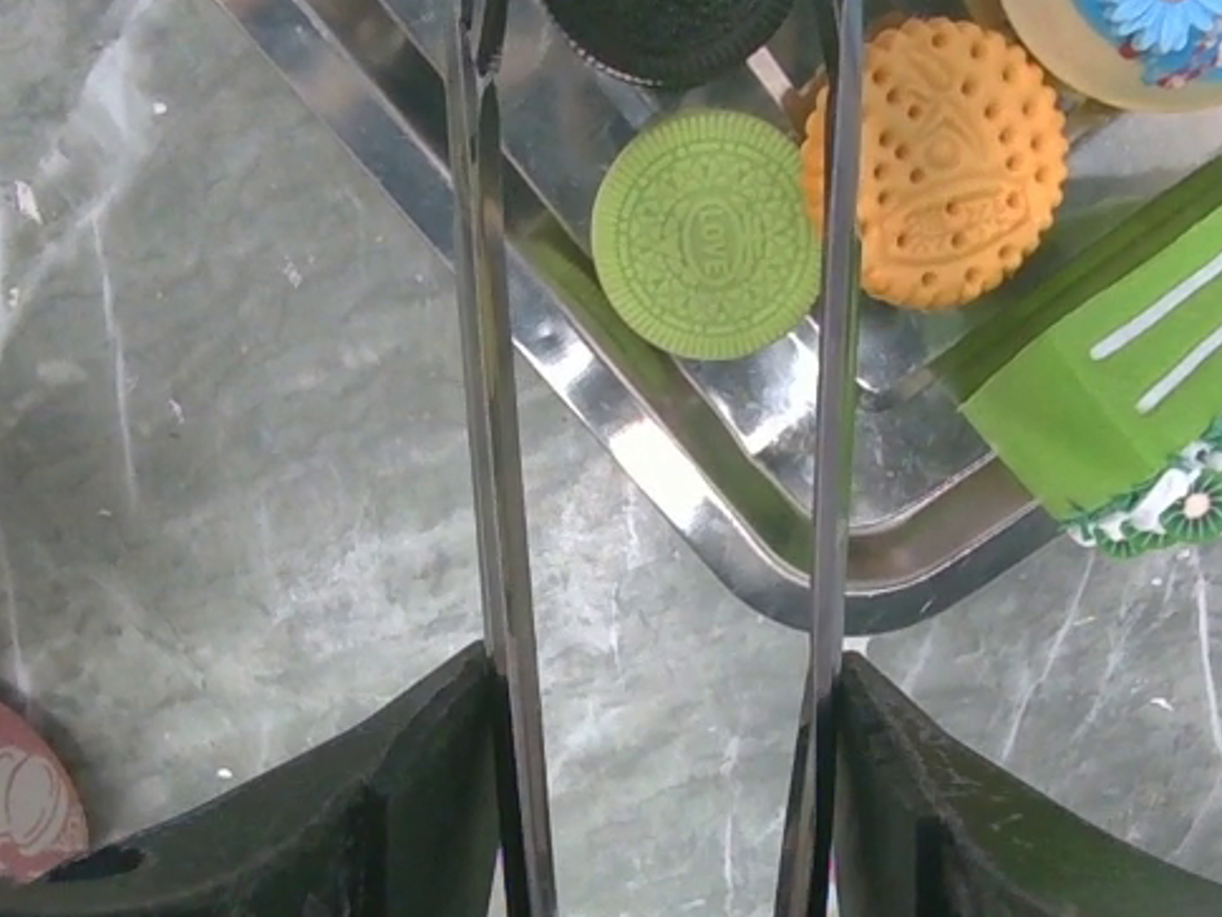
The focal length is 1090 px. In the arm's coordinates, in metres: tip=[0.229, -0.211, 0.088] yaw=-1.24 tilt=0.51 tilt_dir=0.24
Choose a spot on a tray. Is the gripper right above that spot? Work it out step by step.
Tray: pixel (656, 464)
Going straight down, the gripper lands at: (665, 480)
Error right in the picture ≈ -0.002 m
Error up in the picture ≈ 0.003 m
Picture right, in the arm's axes = (cos(yaw), sin(yaw)) = (cos(-1.24), sin(-1.24)) = (0.325, -0.946)
Picture up, in the arm's axes = (-sin(yaw), cos(yaw)) = (0.946, 0.325)
Move = error right · picture right + error up · picture up = -0.002 · (0.325, -0.946) + 0.003 · (0.946, 0.325) = (0.002, 0.003) m
New position = tip + move = (0.229, -0.211) + (0.002, 0.003) = (0.231, -0.208) m
Length of the move = √(0.002² + 0.003²) = 0.004 m
Lined up (within 0.02 m)? 0.004 < 0.02, so yes
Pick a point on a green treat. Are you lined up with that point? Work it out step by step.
Green treat: pixel (704, 233)
Going straight down, the gripper lands at: (665, 480)
Error right in the picture ≈ 0.007 m
Error up in the picture ≈ 0.048 m
Picture right, in the arm's axes = (cos(yaw), sin(yaw)) = (cos(-1.24), sin(-1.24)) = (0.325, -0.946)
Picture up, in the arm's axes = (-sin(yaw), cos(yaw)) = (0.946, 0.325)
Move = error right · picture right + error up · picture up = 0.007 · (0.325, -0.946) + 0.048 · (0.946, 0.325) = (0.048, 0.009) m
New position = tip + move = (0.229, -0.211) + (0.048, 0.009) = (0.277, -0.202) m
Length of the move = √(0.048² + 0.009²) = 0.049 m
Lined up (within 0.02 m)? 0.049 ≥ 0.02, so no
